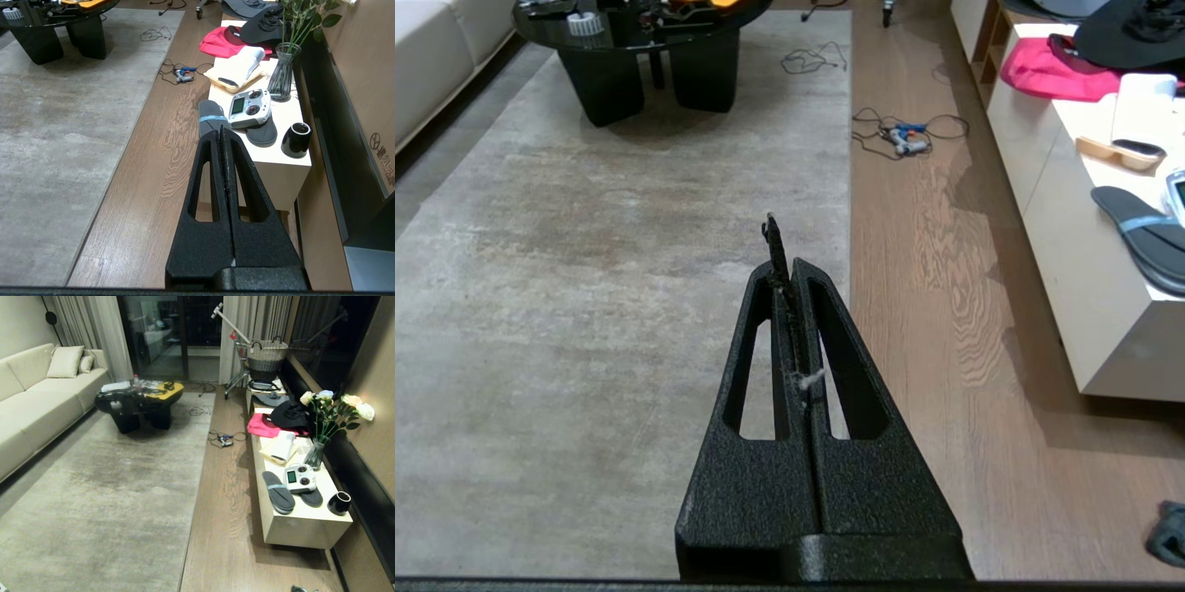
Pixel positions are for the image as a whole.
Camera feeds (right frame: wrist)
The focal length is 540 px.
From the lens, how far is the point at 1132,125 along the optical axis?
1.178m

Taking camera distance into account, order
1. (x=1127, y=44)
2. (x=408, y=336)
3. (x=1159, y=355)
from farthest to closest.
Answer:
(x=1127, y=44), (x=408, y=336), (x=1159, y=355)

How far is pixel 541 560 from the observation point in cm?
96.9

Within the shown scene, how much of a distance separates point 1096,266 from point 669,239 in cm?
108.6

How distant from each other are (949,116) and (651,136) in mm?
1134

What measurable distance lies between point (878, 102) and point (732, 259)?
1.045 meters

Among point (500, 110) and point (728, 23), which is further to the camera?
point (500, 110)

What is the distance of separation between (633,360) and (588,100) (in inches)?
44.25

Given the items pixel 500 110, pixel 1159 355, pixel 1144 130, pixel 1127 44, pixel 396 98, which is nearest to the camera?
pixel 1159 355

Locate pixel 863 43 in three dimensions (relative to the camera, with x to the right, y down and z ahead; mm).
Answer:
(337, -1182, 2541)

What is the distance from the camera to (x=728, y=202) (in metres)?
1.708

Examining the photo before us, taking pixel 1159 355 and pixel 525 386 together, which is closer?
pixel 1159 355

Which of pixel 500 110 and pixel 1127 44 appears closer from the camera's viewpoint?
pixel 1127 44

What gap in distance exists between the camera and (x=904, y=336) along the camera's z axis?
136.4 cm

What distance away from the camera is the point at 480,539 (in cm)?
98.9

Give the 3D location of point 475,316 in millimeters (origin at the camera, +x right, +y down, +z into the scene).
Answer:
(-849, 55, 1361)

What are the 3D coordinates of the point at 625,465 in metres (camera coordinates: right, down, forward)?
(-0.351, 0.362, 1.103)

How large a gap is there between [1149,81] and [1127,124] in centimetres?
21.3

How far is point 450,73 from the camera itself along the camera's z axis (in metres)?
1.905

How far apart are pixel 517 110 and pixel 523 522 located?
67.49 inches

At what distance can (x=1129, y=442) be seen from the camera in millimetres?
1185

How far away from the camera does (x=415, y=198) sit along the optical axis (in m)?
1.694

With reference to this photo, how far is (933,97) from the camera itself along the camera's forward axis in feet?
7.198
